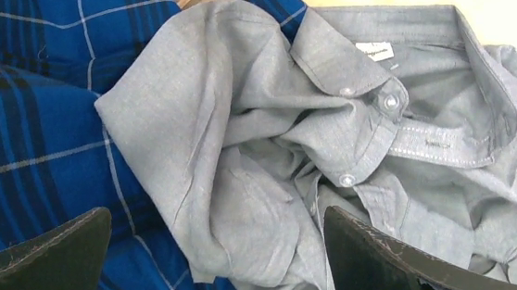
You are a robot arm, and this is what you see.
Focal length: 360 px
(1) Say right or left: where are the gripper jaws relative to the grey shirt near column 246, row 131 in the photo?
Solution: left
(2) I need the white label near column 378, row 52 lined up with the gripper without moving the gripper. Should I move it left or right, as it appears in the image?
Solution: left
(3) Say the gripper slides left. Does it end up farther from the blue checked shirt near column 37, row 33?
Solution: no
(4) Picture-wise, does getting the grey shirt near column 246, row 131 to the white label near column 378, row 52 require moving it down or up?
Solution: up
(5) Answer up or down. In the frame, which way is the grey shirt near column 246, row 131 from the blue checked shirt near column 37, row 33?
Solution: down
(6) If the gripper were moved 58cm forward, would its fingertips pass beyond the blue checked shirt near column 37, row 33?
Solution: yes
